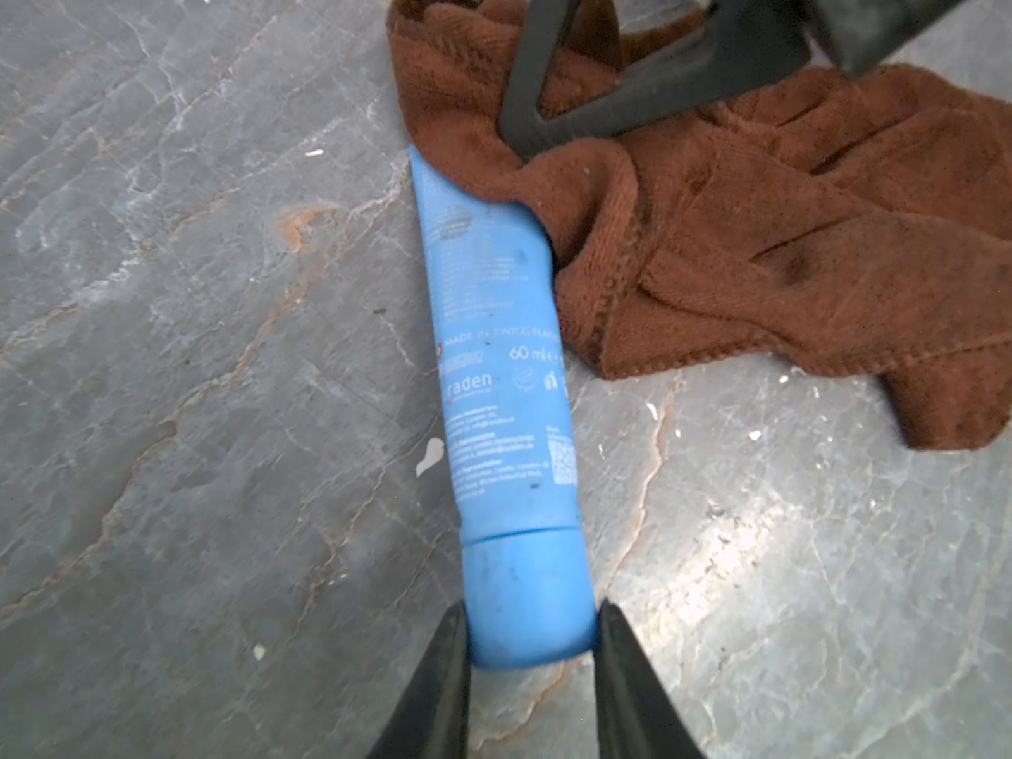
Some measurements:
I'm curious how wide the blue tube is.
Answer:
I'd estimate 1.2 inches.
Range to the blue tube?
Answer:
Roughly 3.3 inches from the viewpoint.
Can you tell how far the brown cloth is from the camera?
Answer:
Roughly 5.5 inches from the viewpoint.
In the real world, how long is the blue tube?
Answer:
It's 4.3 inches long.
